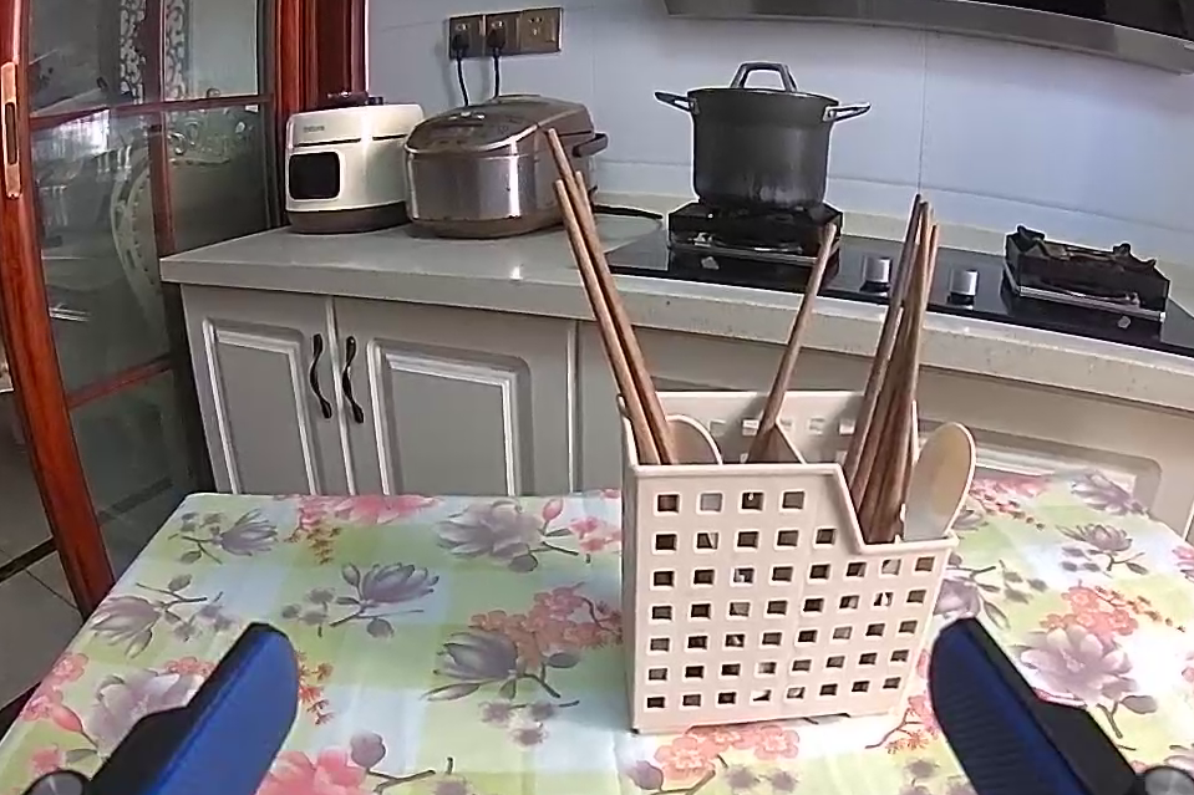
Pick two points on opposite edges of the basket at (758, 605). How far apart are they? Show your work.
Physical size ≈ 15.9 cm
Opposite edges: (787, 397), (787, 718)
Size in pixels = 718 − 397 = 321 px
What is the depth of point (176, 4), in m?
1.174
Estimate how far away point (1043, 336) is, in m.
0.701
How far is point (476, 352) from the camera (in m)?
0.962
